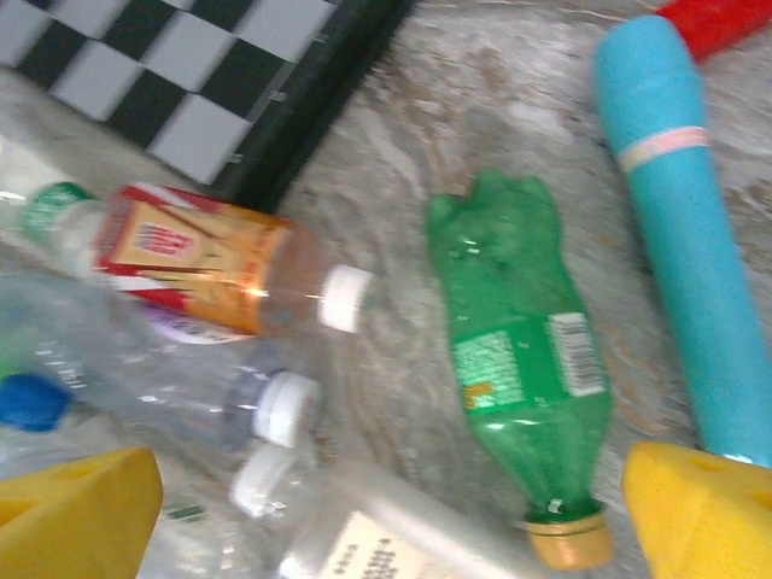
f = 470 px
Input: Tallying items from right to left across the image, does the orange label at 200,259 get tallied before the red cap at 714,22?
Output: no
Input: If the photo were rotated a quarter turn clockwise, would the orange label at 200,259 end up nearer the top or bottom?
Output: top
Input: Sweeping a ruler's edge bottom-to-top across the picture, which object does it meet first, the red cap at 714,22 or the orange label at 200,259?
Output: the orange label
